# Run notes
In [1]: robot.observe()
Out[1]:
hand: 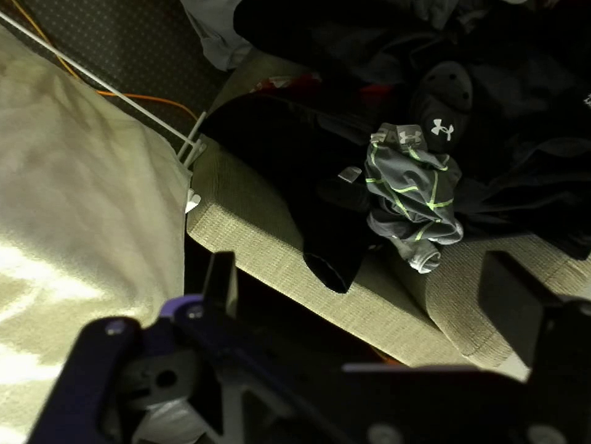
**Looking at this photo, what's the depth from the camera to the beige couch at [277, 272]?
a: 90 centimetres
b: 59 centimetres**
a

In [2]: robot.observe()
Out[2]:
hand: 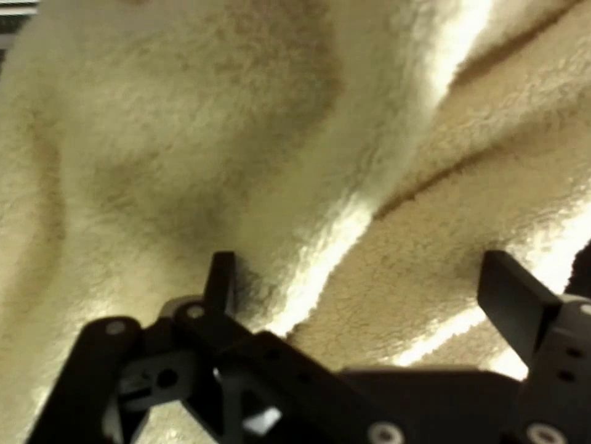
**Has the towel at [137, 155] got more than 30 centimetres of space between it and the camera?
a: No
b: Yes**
a

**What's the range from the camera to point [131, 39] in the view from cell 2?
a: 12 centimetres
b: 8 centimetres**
a

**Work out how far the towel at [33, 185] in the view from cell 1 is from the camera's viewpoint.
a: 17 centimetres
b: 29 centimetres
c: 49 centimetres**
c

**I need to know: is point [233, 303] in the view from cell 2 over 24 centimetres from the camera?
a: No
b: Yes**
a

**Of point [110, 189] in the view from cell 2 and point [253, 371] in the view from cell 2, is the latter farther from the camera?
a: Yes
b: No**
b

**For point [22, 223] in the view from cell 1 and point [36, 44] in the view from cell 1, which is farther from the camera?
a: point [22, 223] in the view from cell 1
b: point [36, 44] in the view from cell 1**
b

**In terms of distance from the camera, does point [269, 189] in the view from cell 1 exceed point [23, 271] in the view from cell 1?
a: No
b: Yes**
b

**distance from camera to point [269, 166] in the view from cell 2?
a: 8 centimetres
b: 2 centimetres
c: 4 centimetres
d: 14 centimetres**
d

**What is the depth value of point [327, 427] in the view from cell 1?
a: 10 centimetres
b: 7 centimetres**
b

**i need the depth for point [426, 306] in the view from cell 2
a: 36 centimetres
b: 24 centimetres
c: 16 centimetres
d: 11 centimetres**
c

